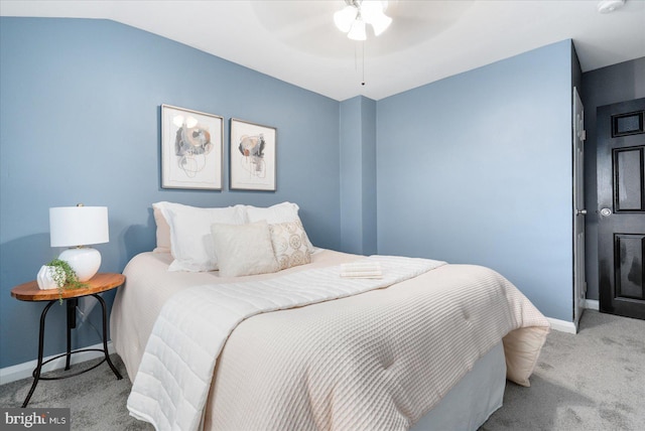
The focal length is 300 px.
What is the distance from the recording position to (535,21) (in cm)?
229

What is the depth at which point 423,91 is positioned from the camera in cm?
349

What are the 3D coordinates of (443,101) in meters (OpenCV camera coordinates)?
(1.35, -1.27, 3.33)

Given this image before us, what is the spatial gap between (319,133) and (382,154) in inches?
34.0

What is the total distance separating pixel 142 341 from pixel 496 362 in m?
1.85

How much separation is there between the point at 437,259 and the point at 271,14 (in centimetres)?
285

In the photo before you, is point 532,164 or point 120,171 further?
point 532,164

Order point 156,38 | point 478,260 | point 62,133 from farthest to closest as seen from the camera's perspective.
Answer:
point 478,260 → point 156,38 → point 62,133

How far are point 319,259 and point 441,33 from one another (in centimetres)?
205

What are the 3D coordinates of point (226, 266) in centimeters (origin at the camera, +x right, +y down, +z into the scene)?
(-59, 31, 184)

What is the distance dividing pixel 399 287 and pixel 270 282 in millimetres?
646

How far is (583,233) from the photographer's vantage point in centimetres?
305

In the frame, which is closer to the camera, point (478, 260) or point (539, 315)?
point (539, 315)

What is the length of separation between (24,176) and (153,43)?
1339mm

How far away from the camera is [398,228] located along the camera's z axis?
376 centimetres

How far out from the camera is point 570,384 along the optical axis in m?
1.80

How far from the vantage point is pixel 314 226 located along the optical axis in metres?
3.62

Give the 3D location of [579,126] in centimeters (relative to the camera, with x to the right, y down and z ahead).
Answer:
(241, -83, 281)

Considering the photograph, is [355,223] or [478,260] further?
[355,223]

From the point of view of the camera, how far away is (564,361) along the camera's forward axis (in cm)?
209

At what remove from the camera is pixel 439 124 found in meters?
3.37

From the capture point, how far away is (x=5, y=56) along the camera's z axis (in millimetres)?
1862

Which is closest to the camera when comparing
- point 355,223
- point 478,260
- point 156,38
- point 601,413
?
point 601,413
